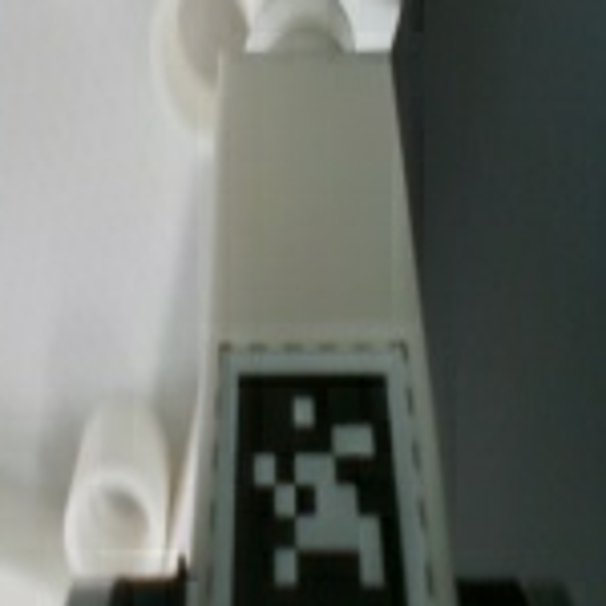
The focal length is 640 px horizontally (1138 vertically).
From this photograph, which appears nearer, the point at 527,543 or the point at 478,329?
the point at 478,329

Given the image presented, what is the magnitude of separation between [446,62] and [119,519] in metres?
0.142

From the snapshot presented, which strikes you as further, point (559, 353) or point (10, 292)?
point (559, 353)

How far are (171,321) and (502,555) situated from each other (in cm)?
14.4

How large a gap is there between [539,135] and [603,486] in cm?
9.2

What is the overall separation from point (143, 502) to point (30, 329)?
0.174 feet

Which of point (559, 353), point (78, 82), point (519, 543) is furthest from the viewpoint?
point (519, 543)

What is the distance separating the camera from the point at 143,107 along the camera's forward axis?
0.651 ft

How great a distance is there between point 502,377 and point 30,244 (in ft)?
0.555

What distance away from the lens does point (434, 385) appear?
0.785ft

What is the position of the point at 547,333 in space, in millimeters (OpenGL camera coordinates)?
(88, -6, -237)

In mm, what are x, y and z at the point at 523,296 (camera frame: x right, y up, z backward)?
(78, 1, -232)

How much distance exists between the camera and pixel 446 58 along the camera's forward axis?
0.206 m

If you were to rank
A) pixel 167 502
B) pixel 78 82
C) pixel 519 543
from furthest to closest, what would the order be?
pixel 519 543
pixel 167 502
pixel 78 82

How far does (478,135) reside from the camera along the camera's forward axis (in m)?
0.214

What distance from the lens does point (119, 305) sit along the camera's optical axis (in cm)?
21.6

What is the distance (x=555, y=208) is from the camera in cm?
22.4

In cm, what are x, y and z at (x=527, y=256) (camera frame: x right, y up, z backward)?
(7.8, 0.9, -22.8)

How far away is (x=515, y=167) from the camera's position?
0.218m

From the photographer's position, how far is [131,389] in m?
0.225

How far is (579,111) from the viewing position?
0.704 ft

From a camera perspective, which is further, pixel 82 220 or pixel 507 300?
pixel 507 300

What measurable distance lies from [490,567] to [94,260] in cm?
16.9
